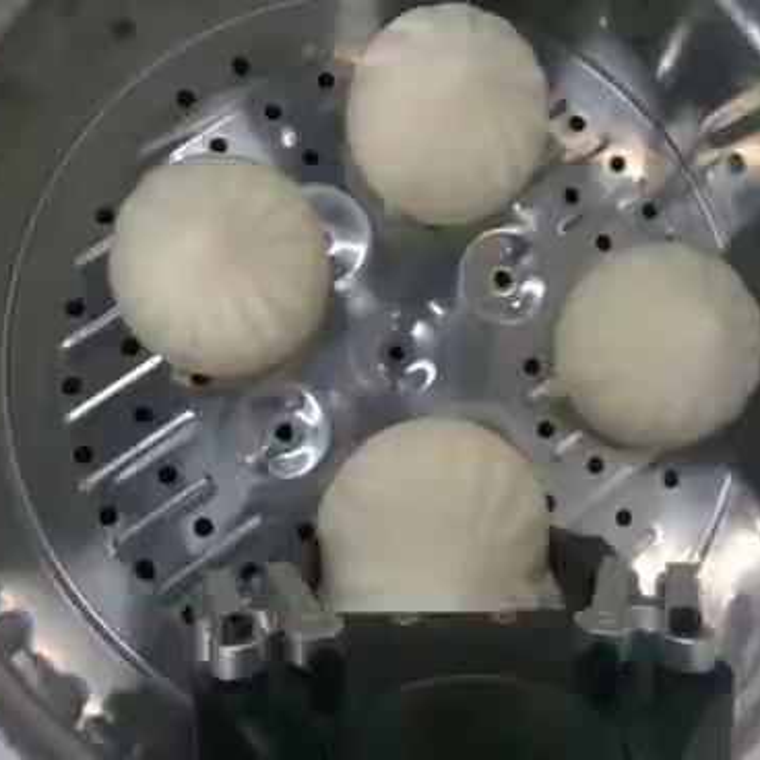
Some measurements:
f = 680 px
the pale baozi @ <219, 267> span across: 7.0 cm
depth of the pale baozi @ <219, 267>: 20.6 cm
